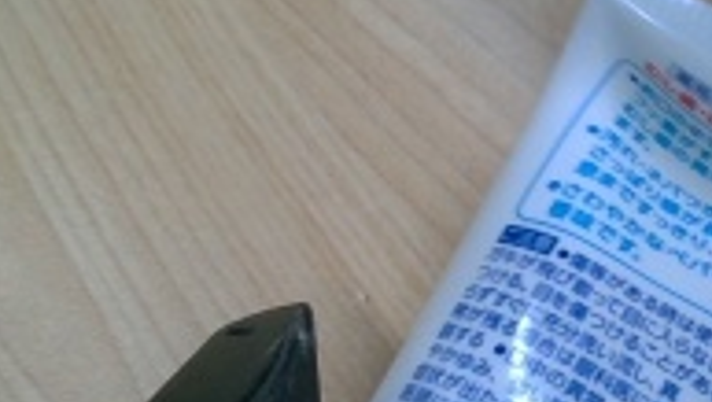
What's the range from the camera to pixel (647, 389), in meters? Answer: 0.084
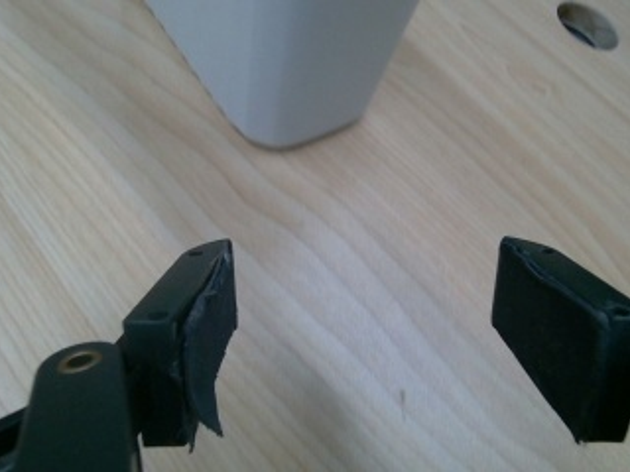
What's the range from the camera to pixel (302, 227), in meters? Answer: 0.175
